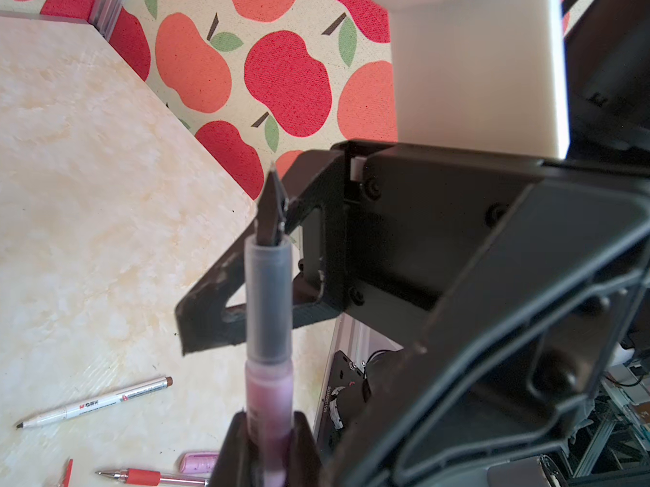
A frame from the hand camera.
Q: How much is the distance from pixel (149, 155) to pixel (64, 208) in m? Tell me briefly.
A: A straight line from pixel (149, 155) to pixel (64, 208) would be 0.181 meters long.
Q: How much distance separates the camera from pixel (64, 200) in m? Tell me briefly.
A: The estimated depth of pixel (64, 200) from the camera is 0.333 meters.
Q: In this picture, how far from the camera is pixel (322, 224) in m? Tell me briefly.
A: Along the camera's viewing axis, pixel (322, 224) is 0.123 meters out.
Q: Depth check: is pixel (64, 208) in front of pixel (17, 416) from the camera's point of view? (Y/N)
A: N
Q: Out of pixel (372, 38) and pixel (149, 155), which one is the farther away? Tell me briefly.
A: In this photo, of pixel (372, 38) and pixel (149, 155), the more distant one is pixel (372, 38).
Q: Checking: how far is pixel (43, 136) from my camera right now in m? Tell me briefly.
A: From the lens, pixel (43, 136) is about 0.352 meters away.
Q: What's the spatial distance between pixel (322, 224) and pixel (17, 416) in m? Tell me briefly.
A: A straight line from pixel (322, 224) to pixel (17, 416) would be 0.290 meters long.
